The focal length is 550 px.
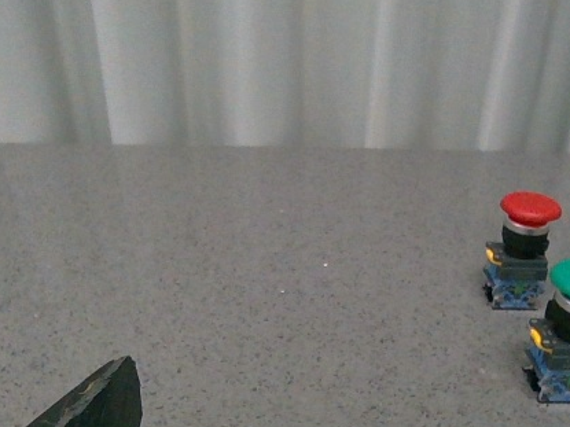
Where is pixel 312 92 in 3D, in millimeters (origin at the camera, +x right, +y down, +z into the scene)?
(34, -147, 682)

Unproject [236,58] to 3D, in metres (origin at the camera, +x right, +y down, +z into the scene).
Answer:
(-0.055, -0.178, 0.651)

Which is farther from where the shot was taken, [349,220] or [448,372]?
[349,220]

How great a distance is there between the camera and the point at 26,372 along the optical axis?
0.319 m

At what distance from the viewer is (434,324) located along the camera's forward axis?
1.168ft

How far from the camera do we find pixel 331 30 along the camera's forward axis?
0.646 metres

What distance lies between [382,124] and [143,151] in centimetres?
28.9

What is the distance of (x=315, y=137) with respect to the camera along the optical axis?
0.703 metres

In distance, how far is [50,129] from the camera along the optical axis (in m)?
0.713

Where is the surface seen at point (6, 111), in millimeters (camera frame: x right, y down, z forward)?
(-339, -123, 688)

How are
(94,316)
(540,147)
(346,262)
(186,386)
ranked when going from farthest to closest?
(540,147) → (346,262) → (94,316) → (186,386)

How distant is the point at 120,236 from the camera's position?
0.471 meters

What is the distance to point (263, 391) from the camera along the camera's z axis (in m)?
0.301

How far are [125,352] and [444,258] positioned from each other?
25.0 cm

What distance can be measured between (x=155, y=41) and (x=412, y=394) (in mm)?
520

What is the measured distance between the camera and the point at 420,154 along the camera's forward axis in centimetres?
65.6

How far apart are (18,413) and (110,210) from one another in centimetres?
25.5

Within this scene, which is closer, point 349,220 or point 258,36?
point 349,220

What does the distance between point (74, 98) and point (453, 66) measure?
0.467m

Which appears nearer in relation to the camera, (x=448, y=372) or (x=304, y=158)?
(x=448, y=372)

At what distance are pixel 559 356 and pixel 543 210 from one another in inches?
4.09

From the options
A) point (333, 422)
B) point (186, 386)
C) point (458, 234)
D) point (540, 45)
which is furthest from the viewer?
point (540, 45)

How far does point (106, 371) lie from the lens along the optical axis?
90 millimetres
